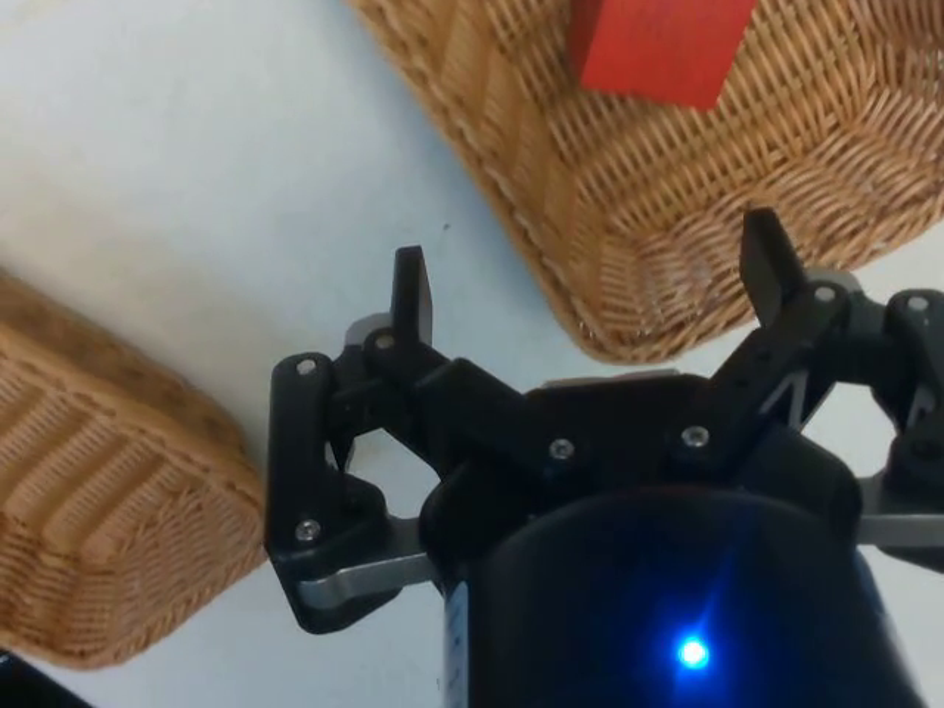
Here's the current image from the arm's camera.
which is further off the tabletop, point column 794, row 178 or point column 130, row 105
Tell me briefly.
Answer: Point column 794, row 178 is higher.
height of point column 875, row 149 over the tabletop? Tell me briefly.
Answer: It's 2.8 cm up.
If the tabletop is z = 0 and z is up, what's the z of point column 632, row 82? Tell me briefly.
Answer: Its height is 6.9 cm.
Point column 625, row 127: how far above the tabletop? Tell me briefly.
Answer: Its height is 1.5 cm.
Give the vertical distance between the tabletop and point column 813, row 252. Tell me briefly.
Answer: It's 5.5 cm up.
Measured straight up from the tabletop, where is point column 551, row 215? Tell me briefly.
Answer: Its height is 4.7 cm.
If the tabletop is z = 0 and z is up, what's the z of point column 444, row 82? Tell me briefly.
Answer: It's 6.1 cm up.
